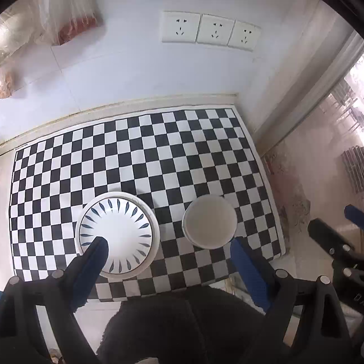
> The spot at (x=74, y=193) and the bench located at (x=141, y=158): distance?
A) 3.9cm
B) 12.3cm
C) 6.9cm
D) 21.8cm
D) 21.8cm
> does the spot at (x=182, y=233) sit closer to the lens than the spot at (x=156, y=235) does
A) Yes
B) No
B) No
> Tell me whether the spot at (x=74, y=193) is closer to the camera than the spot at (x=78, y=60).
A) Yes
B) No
B) No
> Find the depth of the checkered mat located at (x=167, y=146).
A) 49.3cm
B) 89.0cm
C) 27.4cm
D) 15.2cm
A) 49.3cm
